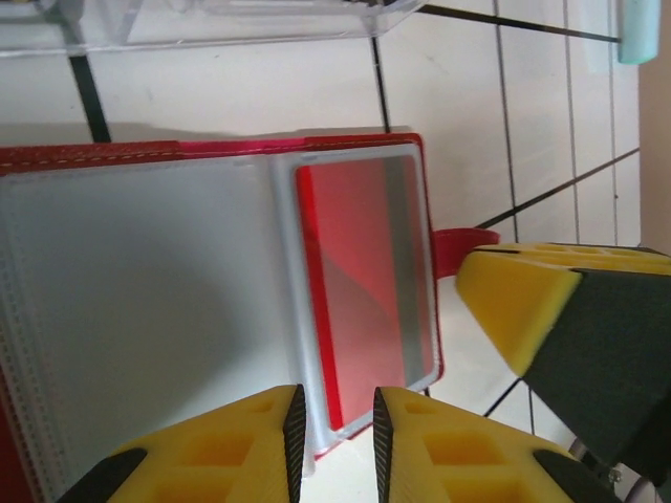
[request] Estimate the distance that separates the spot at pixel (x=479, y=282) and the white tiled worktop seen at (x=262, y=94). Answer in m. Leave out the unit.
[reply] 0.091
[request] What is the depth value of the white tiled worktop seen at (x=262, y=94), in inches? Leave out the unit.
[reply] 4.7
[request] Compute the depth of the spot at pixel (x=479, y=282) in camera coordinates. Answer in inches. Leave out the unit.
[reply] 5.5
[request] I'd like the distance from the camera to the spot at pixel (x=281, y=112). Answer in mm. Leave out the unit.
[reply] 125
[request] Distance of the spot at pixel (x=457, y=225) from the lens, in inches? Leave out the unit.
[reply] 7.6
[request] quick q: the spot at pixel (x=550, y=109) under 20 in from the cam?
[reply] Yes
